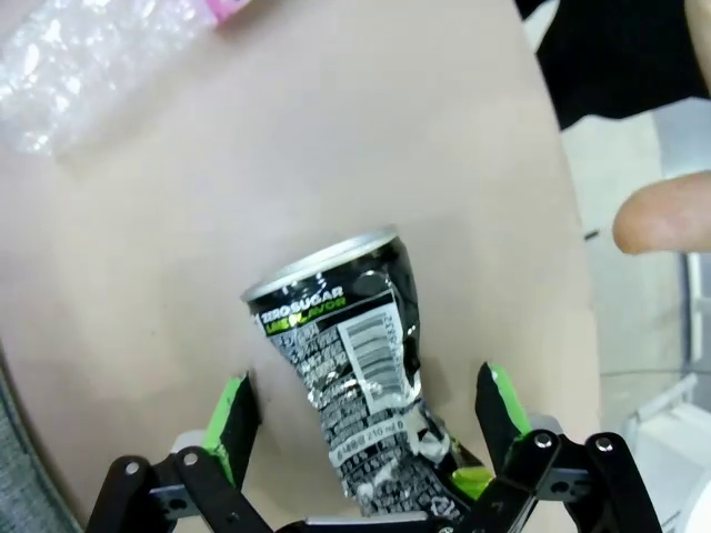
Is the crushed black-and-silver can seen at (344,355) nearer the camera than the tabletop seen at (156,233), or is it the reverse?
The crushed black-and-silver can
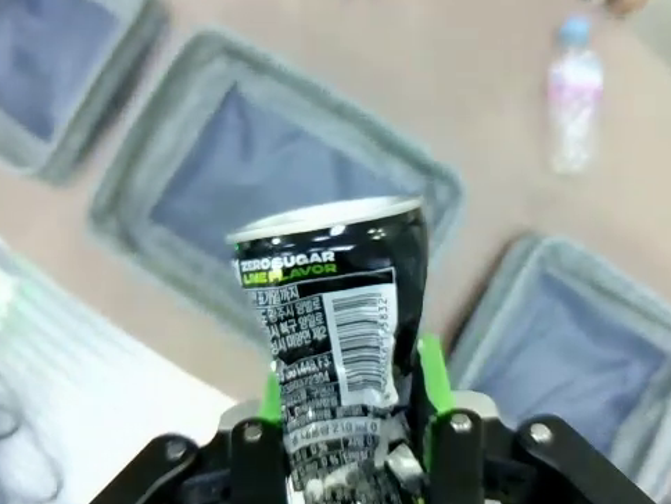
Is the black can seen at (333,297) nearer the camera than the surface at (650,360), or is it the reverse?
The black can seen at (333,297)
